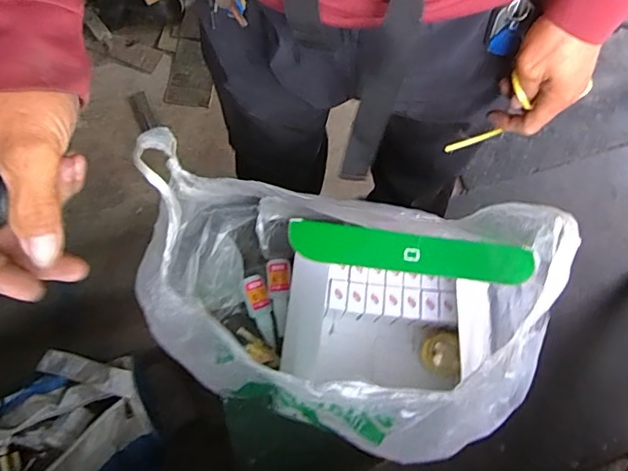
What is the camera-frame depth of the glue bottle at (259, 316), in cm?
69.0
